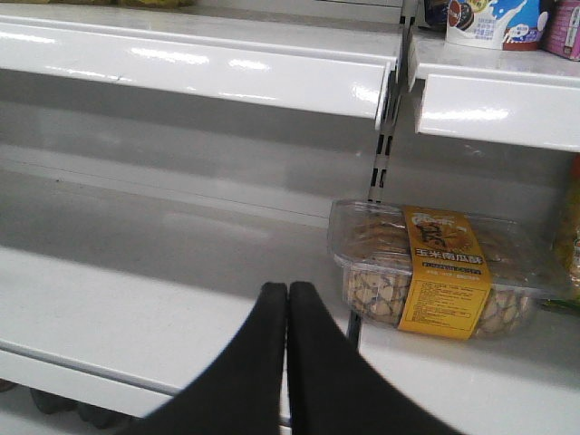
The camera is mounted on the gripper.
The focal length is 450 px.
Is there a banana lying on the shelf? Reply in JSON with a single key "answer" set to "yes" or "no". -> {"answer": "no"}
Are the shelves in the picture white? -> Yes, the shelves are white.
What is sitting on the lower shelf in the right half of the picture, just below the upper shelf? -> It is a clear plastic container of small brown food pieces with an orange-yellow label.
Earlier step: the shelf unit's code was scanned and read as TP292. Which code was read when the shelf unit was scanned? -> TP292
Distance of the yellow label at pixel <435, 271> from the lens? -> Roughly 43.7 cm.
